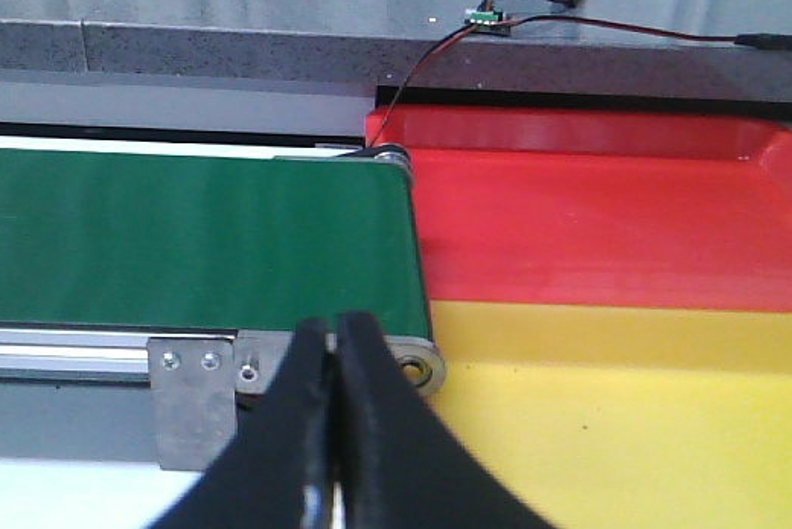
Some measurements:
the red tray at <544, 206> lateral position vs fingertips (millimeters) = right 144
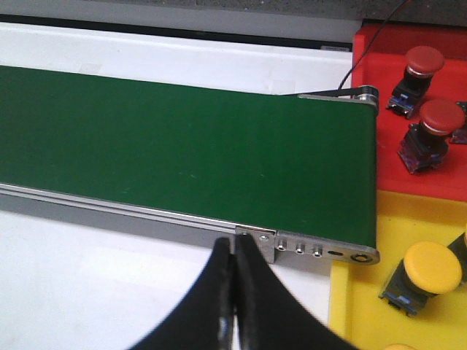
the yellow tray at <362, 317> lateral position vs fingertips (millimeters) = right 108
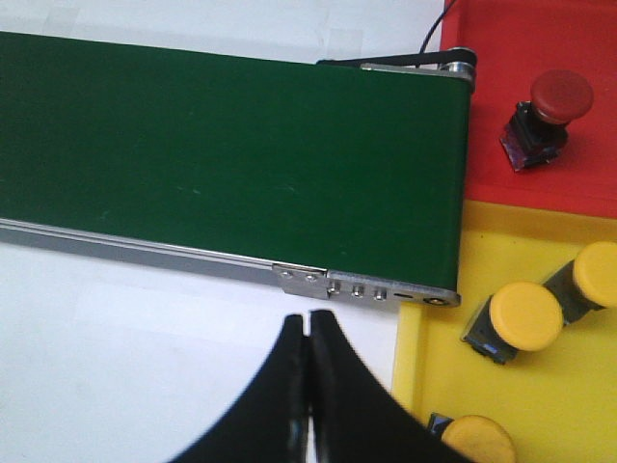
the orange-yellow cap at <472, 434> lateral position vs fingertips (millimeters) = right 81
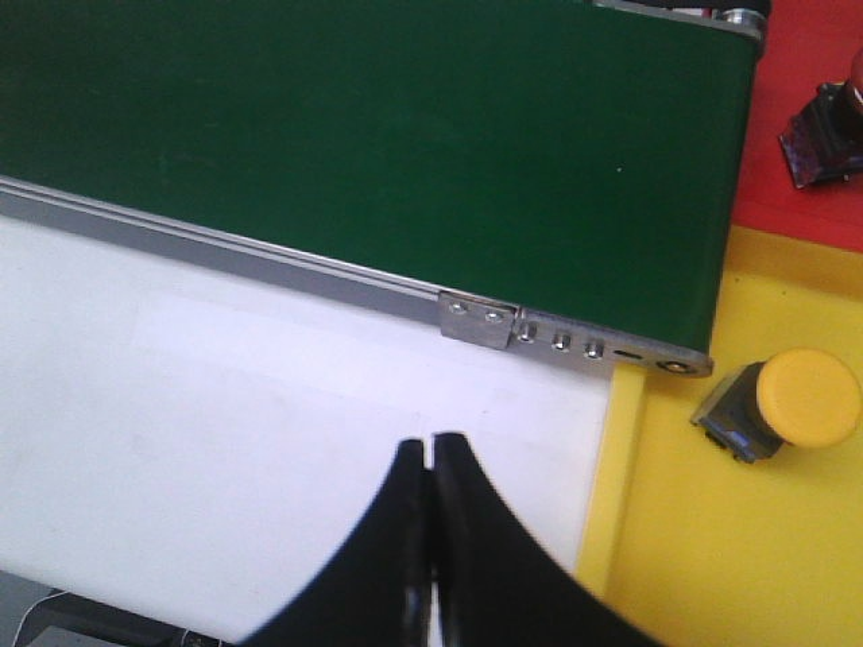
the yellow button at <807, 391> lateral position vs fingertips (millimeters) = right 139
